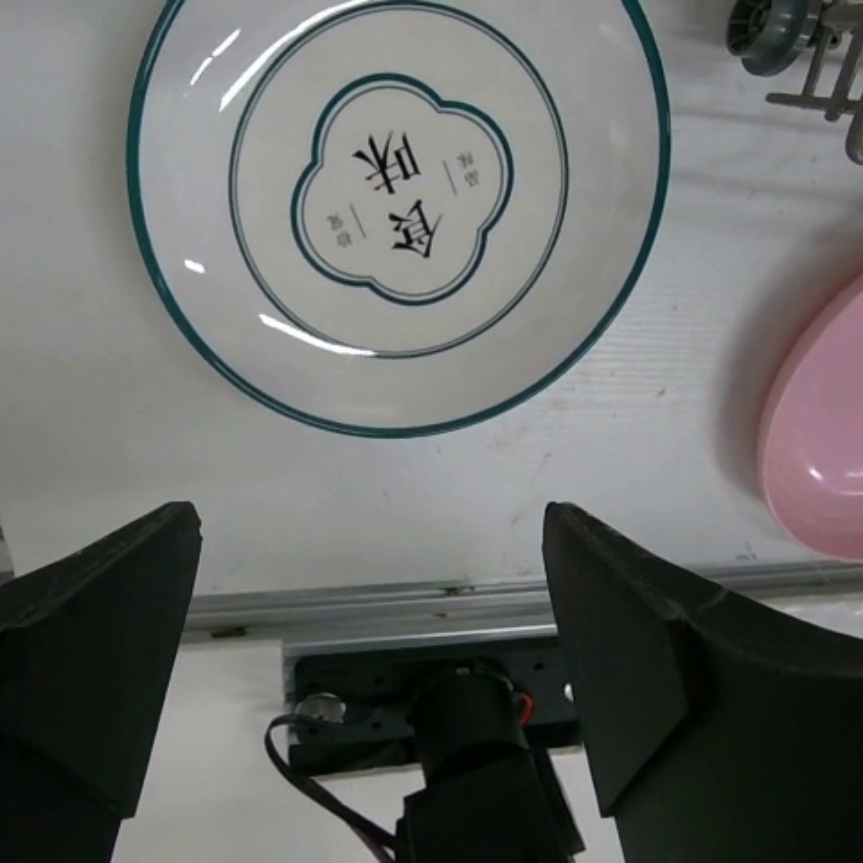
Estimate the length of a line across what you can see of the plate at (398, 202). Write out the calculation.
Real span: about 19.9 cm
Edge pixels: (133, 218), (658, 218)
Apparent span = 658 - 133 = 525 px
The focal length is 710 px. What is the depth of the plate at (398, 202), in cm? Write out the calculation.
Distance = focal length * real span / apparent span = 710 * 19.9 / 525 = 26.9 cm
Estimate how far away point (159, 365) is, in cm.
30.8
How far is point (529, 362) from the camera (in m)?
0.303
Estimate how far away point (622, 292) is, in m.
0.287
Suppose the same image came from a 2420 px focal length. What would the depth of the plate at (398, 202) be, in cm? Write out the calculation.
Distance = focal length * real span / apparent span = 2420 * 19.9 / 525 = 91.7 cm
